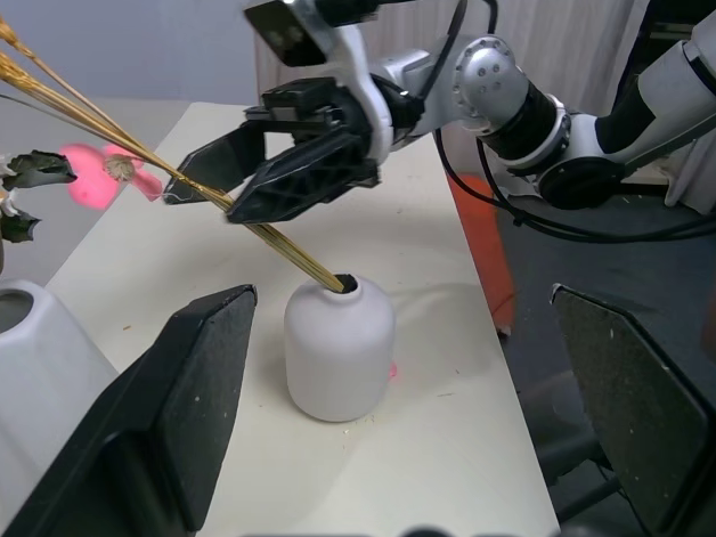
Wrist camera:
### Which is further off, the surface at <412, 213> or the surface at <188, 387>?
surface at <412, 213>

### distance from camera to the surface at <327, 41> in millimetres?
228

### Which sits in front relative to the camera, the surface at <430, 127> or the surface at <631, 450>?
surface at <631, 450>

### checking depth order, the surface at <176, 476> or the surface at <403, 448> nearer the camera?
surface at <176, 476>

